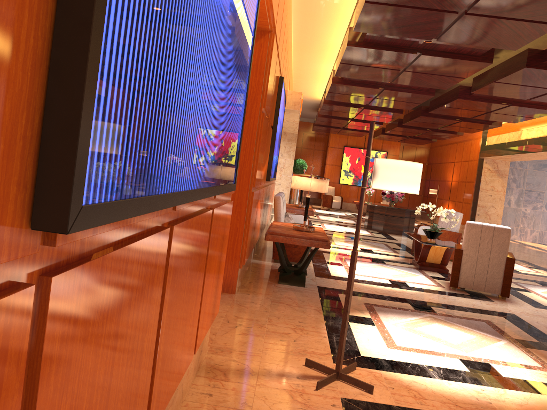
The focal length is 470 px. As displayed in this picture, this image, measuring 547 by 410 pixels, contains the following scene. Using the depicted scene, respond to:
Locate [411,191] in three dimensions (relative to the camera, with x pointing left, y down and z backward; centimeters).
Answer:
(-83, 3, -287)

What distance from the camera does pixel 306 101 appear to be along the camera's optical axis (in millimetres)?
18553

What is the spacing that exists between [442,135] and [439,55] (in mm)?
9779

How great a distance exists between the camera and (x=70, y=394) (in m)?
0.92

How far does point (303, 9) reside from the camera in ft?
27.4

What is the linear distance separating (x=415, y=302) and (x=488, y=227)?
1.60 m

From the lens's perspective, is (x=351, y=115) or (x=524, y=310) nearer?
(x=524, y=310)

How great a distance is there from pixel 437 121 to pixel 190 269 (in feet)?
41.4

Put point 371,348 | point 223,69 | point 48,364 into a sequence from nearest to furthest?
point 48,364 → point 223,69 → point 371,348

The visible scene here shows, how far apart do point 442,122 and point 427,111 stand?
2.95ft

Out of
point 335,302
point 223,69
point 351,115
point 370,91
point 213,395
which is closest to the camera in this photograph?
point 223,69

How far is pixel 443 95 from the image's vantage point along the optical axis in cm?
1092

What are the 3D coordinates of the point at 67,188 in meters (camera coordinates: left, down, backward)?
(0.30, 0.00, -0.69)

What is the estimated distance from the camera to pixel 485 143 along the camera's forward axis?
1672 centimetres

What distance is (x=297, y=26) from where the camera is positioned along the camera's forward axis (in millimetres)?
9338

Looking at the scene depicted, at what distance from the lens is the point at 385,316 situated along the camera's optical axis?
183 inches

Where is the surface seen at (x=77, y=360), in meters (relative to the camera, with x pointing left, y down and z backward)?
(0.39, 0.34, -0.93)

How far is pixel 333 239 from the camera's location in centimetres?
1007

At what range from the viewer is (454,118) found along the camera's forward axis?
500 inches

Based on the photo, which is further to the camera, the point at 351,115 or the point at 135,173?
the point at 351,115

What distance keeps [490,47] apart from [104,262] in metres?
6.51

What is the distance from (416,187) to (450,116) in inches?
422

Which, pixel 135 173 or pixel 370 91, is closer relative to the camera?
pixel 135 173
